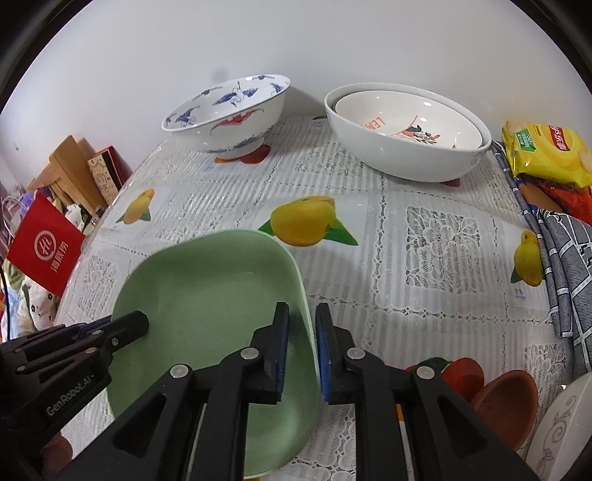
What depth would a depth sensor at the camera report for the point at (257, 93), in cm?
Around 29.3 centimeters.
Give me the direct distance from the point at (254, 356) to the point at (257, 93). In cm, please.
Around 36.5 centimeters, point to point.
Give me the range from the camera to the point at (314, 186). In cm, please.
Looks like 22.9 centimeters.
Quick one: depth of the point at (345, 397), in cm?
6.4 centimeters, roughly.
